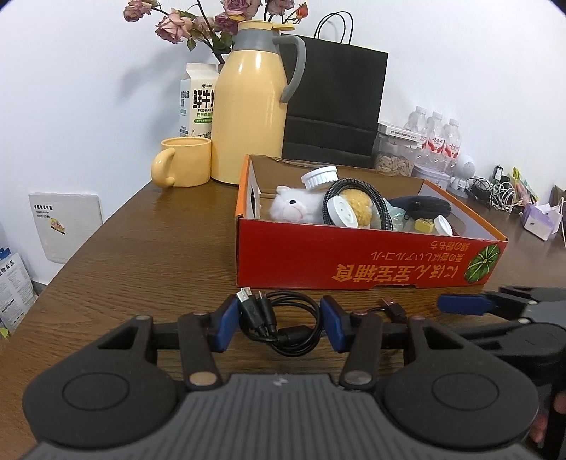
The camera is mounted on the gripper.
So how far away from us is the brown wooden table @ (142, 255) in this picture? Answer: 260 millimetres
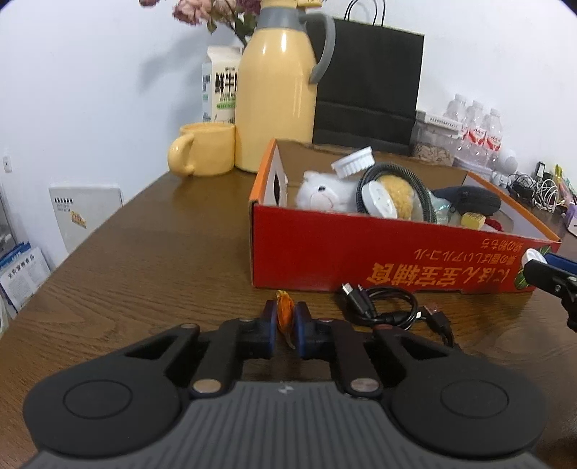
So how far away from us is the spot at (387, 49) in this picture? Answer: 423 millimetres
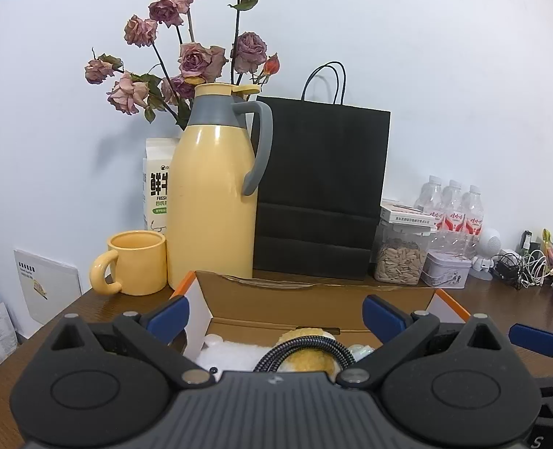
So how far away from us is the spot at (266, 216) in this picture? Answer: 502 millimetres
